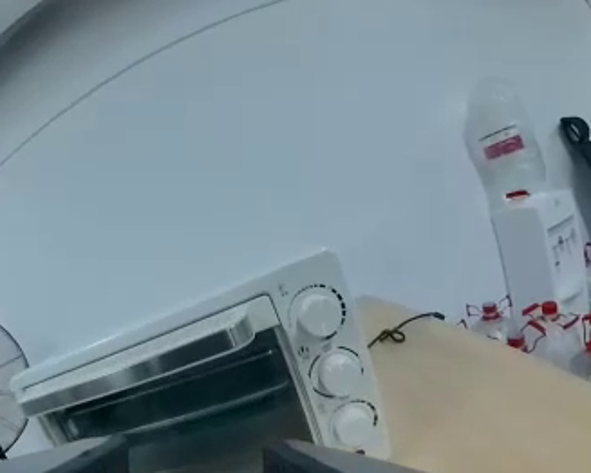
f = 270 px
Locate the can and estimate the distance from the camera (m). no can in this image
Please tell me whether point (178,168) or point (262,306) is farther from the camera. point (178,168)
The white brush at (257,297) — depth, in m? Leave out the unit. not in the image
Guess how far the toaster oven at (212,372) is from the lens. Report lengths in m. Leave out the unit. 0.267
